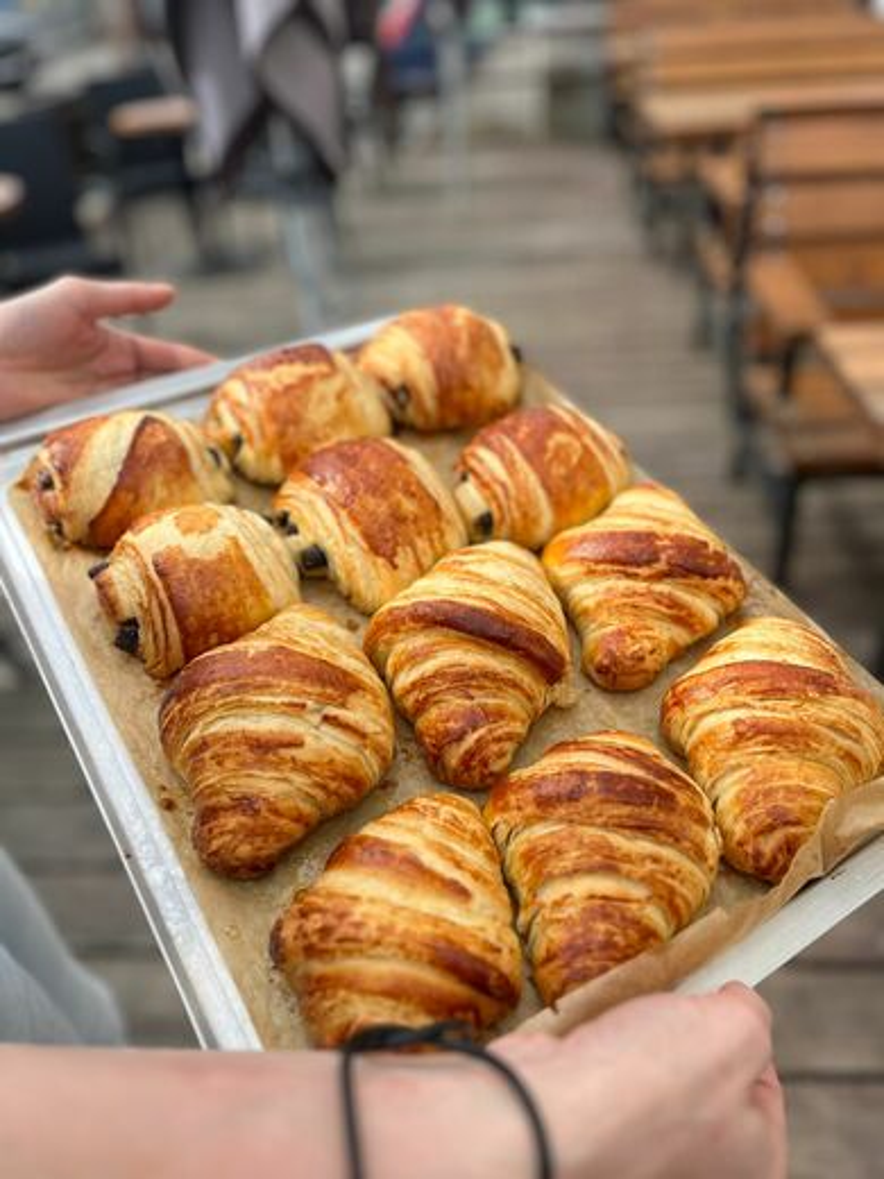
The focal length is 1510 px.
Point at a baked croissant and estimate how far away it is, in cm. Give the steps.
Position in the image: (275, 738)
Opposite edges: (207, 864), (336, 624)
Span in the image = √((336 − 207)² + (864 − 624)²) = 272 px
True span ≈ 12.4 cm
Distance from the camera = focal length × true span / span in the image = 1510 × 12.4 / 272 = 68.8 cm
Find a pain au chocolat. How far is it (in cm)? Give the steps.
Position in the image: (121, 475)
Opposite edges: (30, 493), (221, 454)
Span in the image = √((221 − 30)² + (493 − 454)²) = 195 px
True span ≈ 10.4 cm
Distance from the camera = focal length × true span / span in the image = 1510 × 10.4 / 195 = 80.5 cm
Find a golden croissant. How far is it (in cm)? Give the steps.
Position in the image: (601, 855)
Opposite edges: (558, 998), (629, 733)
Span in the image = √((629 − 558)² + (998 − 733)²) = 274 px
True span ≈ 11.7 cm
Distance from the camera = focal length × true span / span in the image = 1510 × 11.7 / 274 = 64.5 cm
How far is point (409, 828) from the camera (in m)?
0.646
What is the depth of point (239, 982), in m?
0.633
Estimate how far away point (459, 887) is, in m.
0.626
